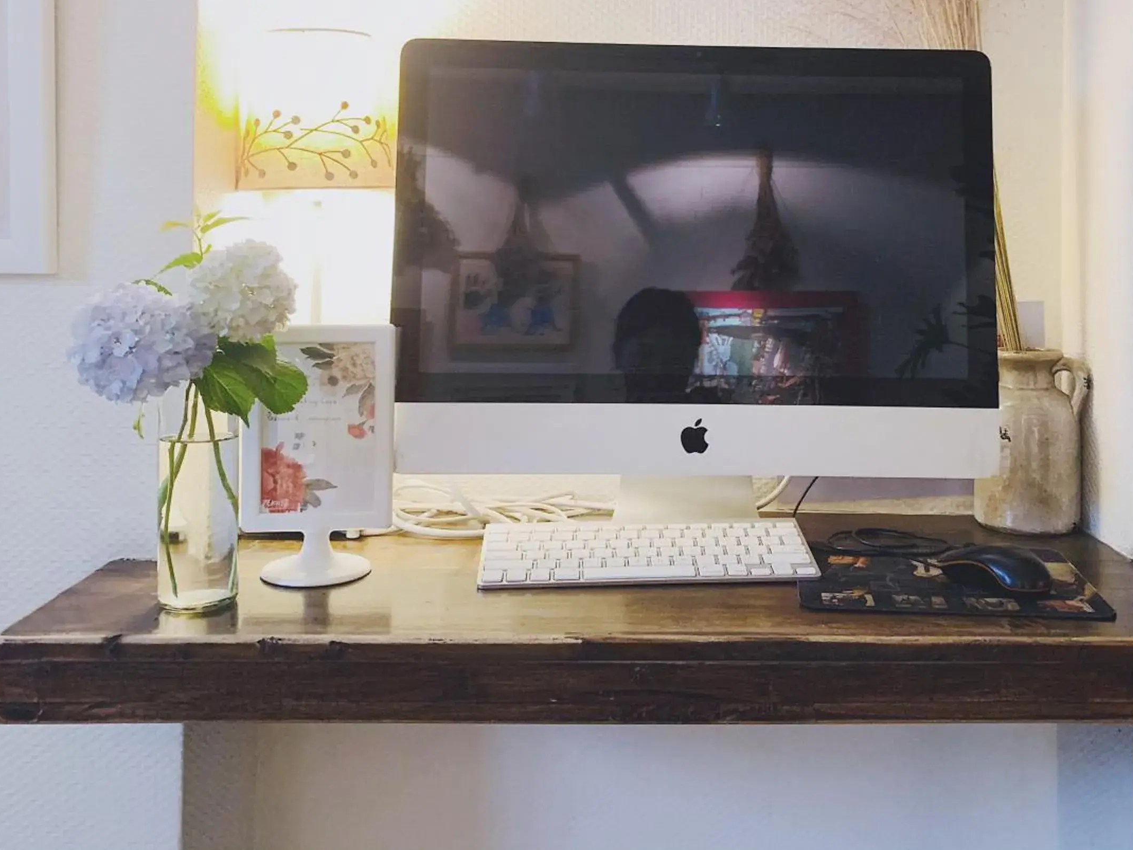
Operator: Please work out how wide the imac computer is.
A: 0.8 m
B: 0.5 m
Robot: B
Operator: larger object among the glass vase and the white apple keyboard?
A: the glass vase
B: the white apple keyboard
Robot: B
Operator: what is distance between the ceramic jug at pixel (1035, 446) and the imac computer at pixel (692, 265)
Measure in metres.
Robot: 0.4 m
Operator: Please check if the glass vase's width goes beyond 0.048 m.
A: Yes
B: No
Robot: A
